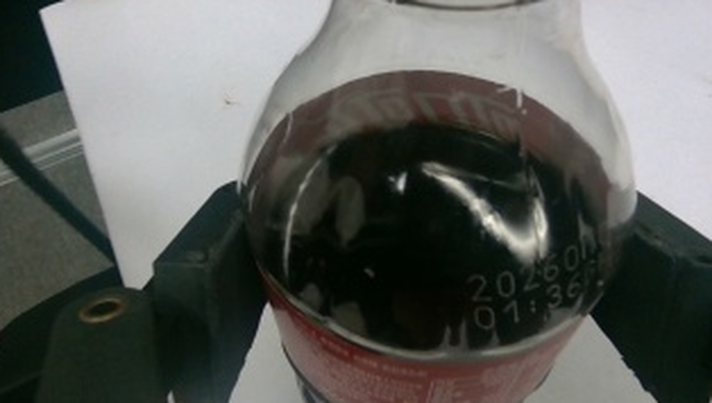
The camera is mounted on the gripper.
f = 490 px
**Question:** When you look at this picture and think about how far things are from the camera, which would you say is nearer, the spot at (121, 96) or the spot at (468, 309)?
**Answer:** spot at (468, 309)

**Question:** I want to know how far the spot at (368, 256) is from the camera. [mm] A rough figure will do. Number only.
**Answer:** 65

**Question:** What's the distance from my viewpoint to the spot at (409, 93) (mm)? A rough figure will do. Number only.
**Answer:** 60

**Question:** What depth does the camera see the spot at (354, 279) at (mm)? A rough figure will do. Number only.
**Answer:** 66

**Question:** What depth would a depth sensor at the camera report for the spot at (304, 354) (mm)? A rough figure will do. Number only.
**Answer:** 81

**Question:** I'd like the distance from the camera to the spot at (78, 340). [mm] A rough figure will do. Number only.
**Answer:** 63

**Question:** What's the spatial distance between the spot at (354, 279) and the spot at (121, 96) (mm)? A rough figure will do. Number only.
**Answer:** 293

